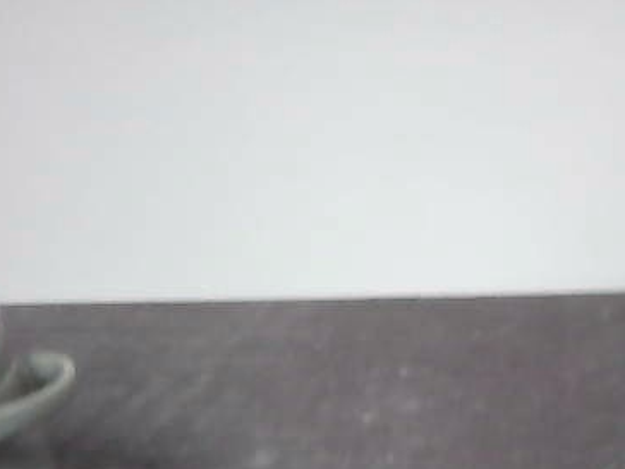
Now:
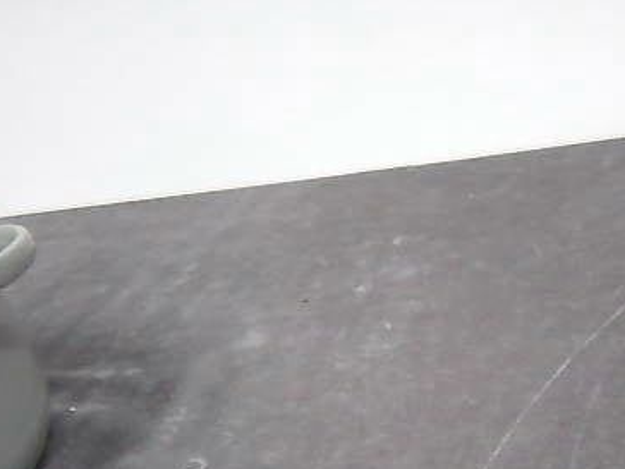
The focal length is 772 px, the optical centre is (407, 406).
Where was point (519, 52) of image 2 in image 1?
[530, 207]
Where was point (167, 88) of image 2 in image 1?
[201, 205]
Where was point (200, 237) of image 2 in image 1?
[216, 347]
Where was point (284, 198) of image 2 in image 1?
[299, 316]
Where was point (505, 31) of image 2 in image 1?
[519, 188]
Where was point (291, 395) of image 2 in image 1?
out of view
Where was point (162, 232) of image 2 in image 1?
[180, 338]
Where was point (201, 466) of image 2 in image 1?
out of view
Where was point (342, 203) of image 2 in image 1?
[354, 327]
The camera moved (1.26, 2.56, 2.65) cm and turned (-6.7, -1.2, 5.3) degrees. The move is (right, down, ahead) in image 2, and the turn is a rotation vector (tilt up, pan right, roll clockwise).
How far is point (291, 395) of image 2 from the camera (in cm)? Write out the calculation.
Same point in image 1: out of view, so can't triangulate
Estimated depth: about 42.6 cm
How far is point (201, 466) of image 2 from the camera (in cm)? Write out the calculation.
Same point in image 1: out of view, so can't triangulate
Estimated depth: about 38.2 cm
